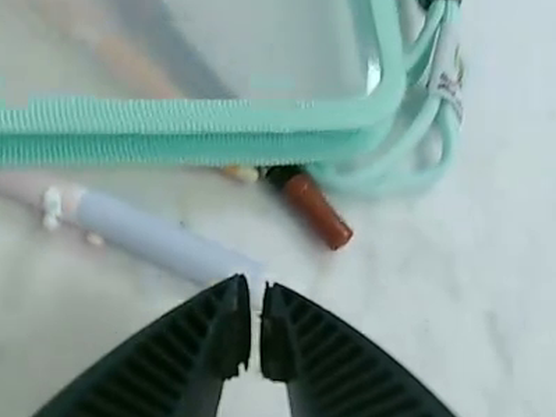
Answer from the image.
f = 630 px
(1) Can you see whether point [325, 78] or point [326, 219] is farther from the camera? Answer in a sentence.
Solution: For point [325, 78] versus point [326, 219], the deeper object is point [325, 78].
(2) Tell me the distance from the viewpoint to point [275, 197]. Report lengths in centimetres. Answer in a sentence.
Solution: Point [275, 197] is at a depth of 20.1 cm.
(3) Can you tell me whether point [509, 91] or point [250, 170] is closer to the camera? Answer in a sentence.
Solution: Between point [509, 91] and point [250, 170], the lens is nearest to point [250, 170].
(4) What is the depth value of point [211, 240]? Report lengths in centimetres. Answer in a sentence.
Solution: By my estimate, point [211, 240] is 18.6 cm from the camera.
